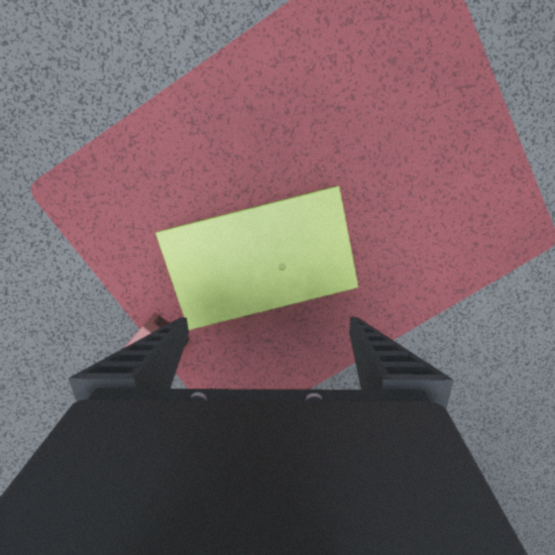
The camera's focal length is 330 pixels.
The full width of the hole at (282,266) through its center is 0.5 cm.
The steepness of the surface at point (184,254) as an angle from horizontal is 0 degrees.
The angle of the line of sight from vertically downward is 14 degrees.
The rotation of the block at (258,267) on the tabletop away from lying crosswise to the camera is 14 degrees.
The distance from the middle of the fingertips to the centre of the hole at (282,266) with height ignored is 1.5 cm.
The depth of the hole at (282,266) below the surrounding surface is 0.3 cm.
